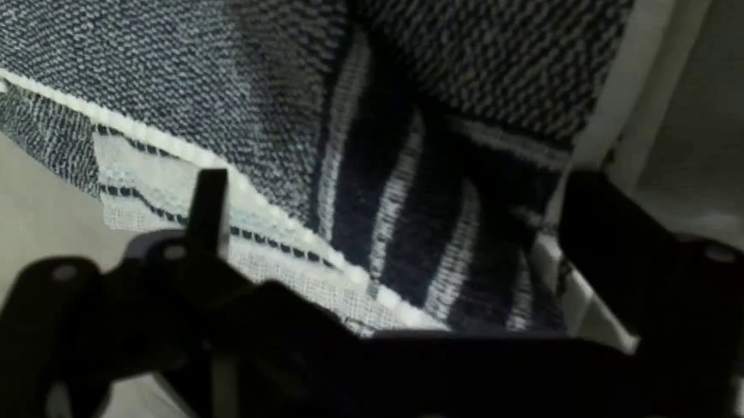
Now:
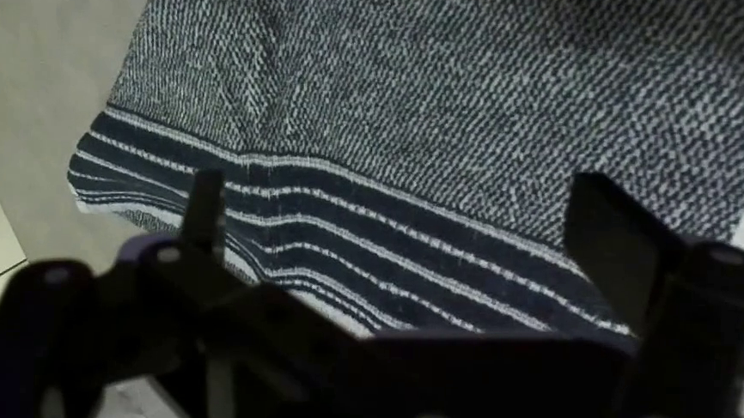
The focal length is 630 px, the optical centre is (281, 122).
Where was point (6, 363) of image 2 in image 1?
on the gripper
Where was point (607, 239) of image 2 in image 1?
on the gripper
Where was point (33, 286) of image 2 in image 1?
on the gripper
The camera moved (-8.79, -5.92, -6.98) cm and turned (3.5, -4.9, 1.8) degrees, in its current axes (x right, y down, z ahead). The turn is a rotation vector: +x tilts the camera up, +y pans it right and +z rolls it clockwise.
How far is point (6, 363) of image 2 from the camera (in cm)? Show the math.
Same point in image 1: it moves with the camera, so can't triangulate
Estimated depth ≈ 8.7 cm
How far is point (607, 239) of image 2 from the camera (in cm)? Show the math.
Same point in image 1: it moves with the camera, so can't triangulate
Estimated depth ≈ 14.1 cm
